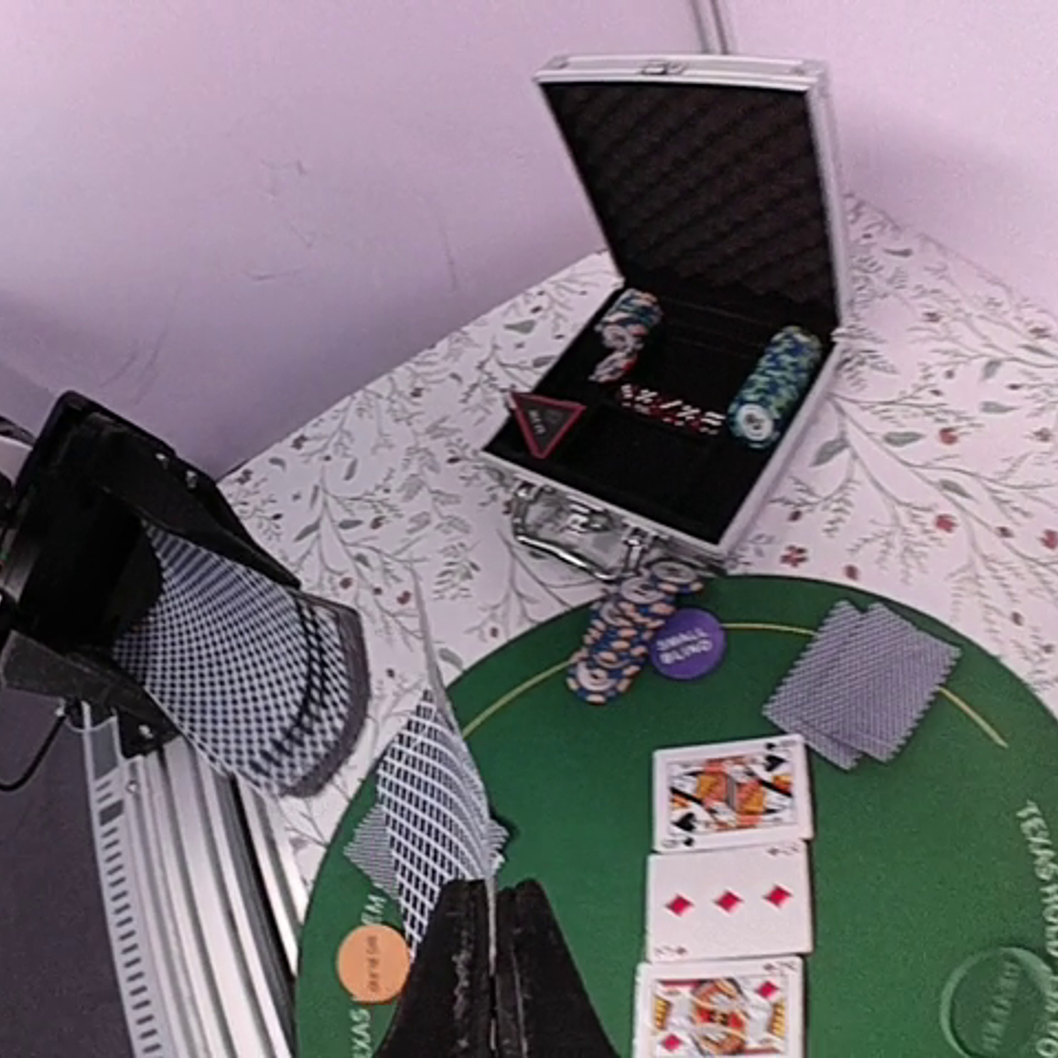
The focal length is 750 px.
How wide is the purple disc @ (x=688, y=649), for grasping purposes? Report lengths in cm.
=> Somewhere near 4.6 centimetres.
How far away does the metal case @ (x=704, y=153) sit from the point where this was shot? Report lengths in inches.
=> Estimated at 17.5 inches.
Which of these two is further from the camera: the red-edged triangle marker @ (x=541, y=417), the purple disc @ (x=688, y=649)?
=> The red-edged triangle marker sits farther back.
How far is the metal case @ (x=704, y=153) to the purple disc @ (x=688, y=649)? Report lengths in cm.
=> Approximately 32.2 centimetres.
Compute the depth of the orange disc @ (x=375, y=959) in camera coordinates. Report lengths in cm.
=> Around 38.6 centimetres.
